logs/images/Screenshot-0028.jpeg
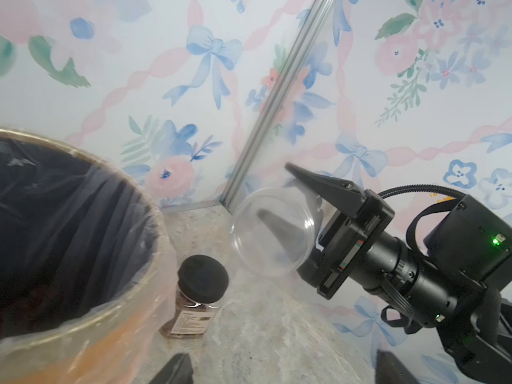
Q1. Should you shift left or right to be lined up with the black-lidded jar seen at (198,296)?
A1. left

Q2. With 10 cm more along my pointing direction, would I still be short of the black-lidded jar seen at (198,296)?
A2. yes

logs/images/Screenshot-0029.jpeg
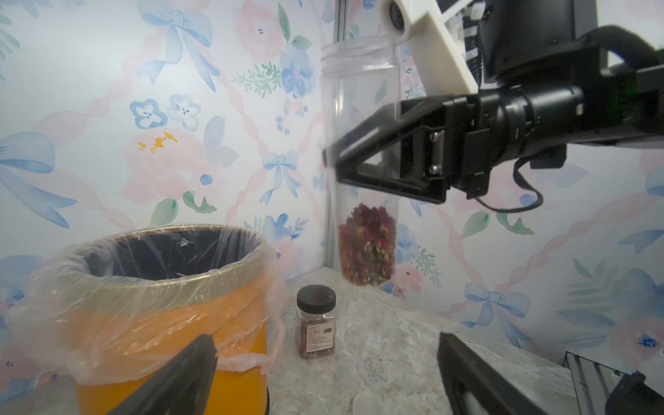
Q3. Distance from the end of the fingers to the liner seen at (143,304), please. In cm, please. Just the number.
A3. 20.1

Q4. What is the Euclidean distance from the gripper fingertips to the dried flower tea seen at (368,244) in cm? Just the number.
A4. 10.9

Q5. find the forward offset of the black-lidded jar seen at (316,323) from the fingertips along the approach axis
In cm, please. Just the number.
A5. 26.3

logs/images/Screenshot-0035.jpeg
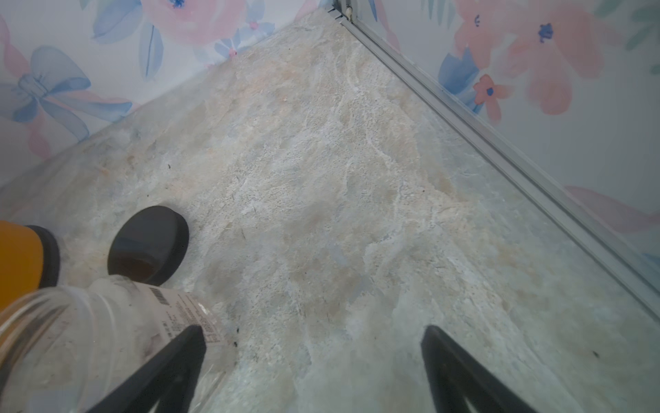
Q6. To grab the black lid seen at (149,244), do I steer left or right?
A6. left

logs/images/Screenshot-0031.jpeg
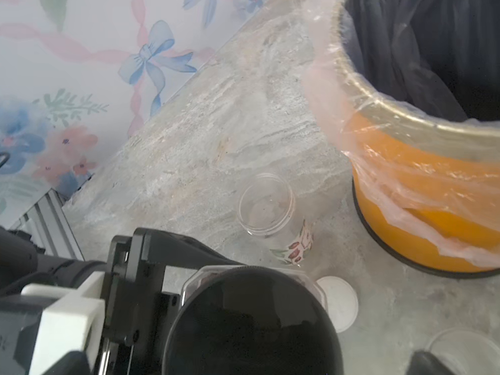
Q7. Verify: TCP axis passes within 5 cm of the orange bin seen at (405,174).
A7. no

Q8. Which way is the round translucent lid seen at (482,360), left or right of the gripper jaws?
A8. right

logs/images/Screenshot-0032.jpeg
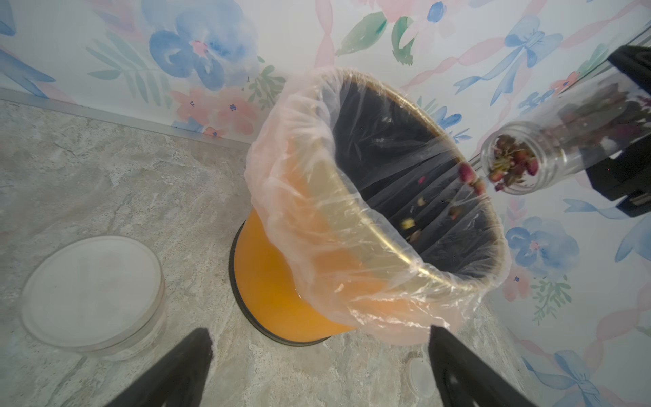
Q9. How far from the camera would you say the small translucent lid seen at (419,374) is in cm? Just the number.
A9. 40.6

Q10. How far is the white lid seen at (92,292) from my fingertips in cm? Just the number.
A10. 14.3

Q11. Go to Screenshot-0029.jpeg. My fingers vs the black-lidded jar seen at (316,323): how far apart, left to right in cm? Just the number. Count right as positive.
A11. -2.3

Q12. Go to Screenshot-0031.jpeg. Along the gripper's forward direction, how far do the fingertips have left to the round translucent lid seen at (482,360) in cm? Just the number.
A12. 17.8

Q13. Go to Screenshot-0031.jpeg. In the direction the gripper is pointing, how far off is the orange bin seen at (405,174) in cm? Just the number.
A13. 15.4

